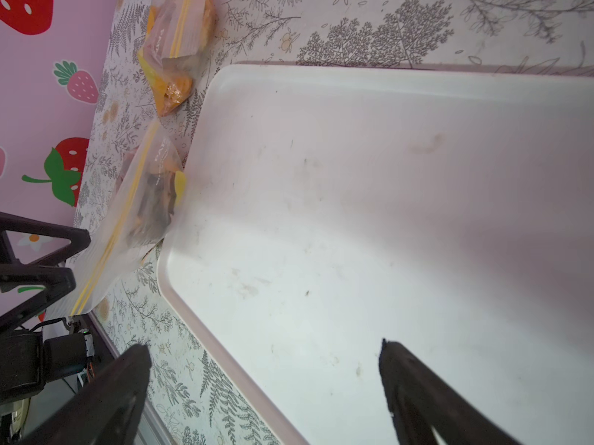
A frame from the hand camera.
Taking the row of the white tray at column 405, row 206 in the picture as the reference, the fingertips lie below it.
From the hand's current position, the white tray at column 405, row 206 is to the right.
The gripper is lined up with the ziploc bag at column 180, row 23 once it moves 0.075 m left and 0.132 m up.
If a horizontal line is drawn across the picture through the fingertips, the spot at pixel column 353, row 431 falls below it.
